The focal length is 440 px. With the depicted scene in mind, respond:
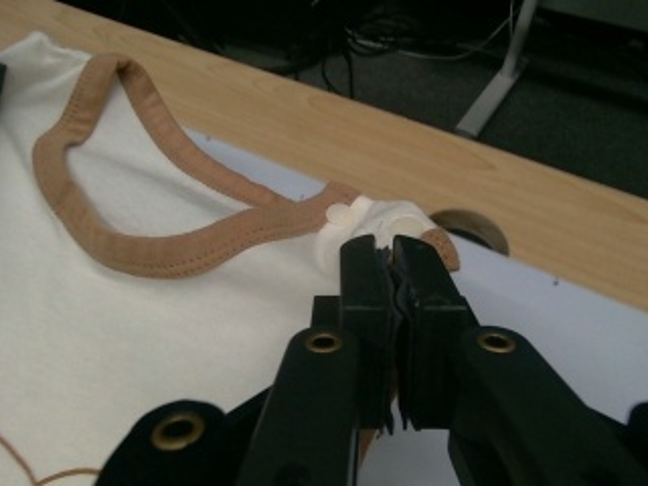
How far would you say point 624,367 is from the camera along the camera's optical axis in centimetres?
16.8

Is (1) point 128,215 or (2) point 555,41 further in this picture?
(2) point 555,41

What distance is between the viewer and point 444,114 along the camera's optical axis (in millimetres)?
1359

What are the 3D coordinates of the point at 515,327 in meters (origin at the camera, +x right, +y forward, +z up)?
(0.081, 0.181, -0.035)

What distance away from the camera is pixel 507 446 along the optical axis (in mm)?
53

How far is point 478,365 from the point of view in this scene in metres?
0.064

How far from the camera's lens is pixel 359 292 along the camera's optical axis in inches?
3.28

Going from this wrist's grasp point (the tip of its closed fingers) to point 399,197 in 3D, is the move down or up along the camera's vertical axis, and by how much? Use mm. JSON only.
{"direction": "up", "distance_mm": 33}

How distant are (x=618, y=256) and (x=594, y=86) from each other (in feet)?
5.050

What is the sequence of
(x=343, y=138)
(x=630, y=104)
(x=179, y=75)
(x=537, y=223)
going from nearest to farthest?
(x=537, y=223)
(x=343, y=138)
(x=179, y=75)
(x=630, y=104)

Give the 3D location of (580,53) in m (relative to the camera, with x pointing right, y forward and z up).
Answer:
(0.950, 1.569, 0.702)

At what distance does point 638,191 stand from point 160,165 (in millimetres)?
1337

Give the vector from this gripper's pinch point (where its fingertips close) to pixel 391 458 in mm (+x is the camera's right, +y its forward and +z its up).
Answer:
(9, 39, -68)

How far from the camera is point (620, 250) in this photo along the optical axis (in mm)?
228

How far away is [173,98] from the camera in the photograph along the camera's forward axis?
31.9 cm

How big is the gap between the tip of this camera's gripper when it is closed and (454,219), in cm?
14.6

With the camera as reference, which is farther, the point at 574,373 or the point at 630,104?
the point at 630,104

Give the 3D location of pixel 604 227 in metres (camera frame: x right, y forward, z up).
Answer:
(0.157, 0.237, 0.008)

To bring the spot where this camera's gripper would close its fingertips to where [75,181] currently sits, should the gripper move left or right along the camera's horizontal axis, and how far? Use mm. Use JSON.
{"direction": "left", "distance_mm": 106}

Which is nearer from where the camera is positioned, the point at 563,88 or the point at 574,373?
the point at 574,373

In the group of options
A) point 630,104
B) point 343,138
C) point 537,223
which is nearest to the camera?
point 537,223

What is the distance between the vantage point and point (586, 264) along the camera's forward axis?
0.728ft

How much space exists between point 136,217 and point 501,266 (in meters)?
0.156

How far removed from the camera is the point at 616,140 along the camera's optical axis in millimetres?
1270

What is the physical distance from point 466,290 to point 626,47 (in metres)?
1.895

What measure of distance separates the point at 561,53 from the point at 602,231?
5.478 ft

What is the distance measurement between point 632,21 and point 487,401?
1.530 meters
